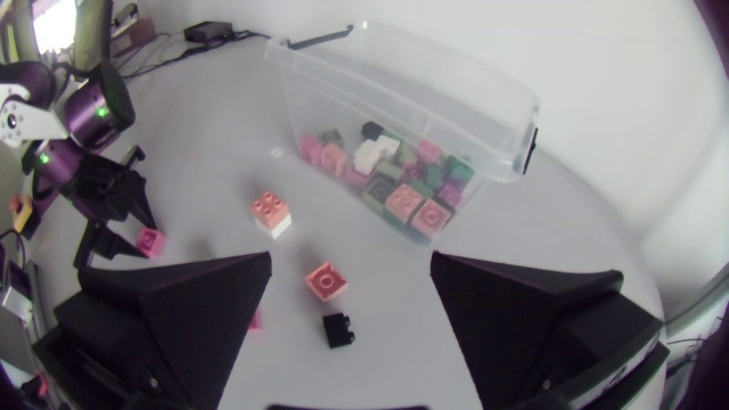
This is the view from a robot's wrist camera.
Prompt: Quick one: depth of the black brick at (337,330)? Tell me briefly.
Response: From where the picture was taken, the black brick at (337,330) is about 20.8 cm away.

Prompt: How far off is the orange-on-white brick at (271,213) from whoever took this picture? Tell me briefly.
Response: The distance from the camera to the orange-on-white brick at (271,213) is 26.8 cm.

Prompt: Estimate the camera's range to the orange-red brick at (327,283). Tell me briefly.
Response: The distance from the camera to the orange-red brick at (327,283) is 24.9 cm.

